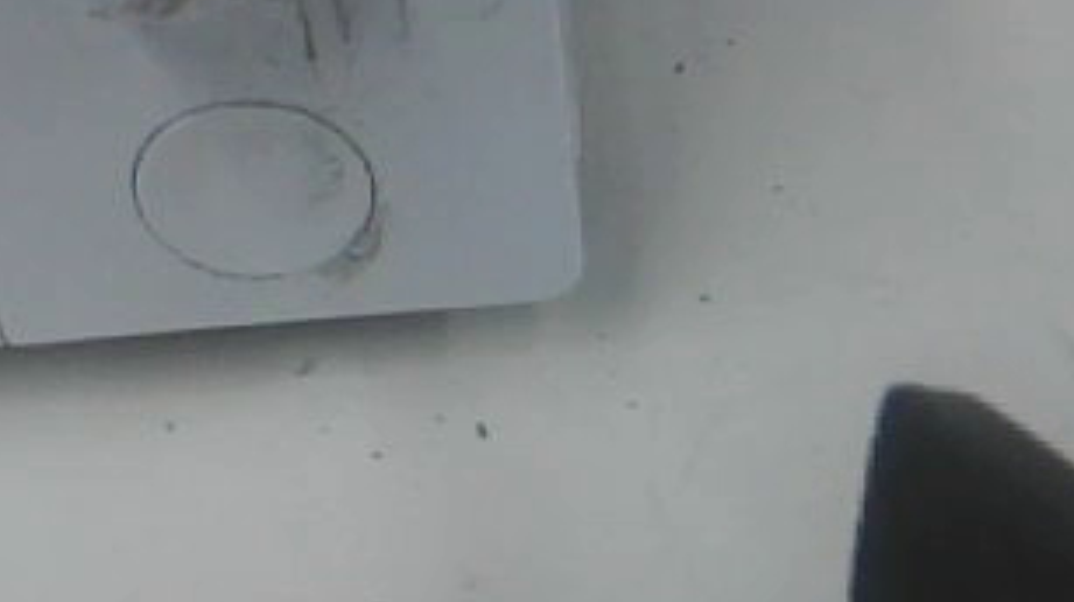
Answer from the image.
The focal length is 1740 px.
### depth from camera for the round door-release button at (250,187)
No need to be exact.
26 centimeters.

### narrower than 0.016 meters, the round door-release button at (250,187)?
No.

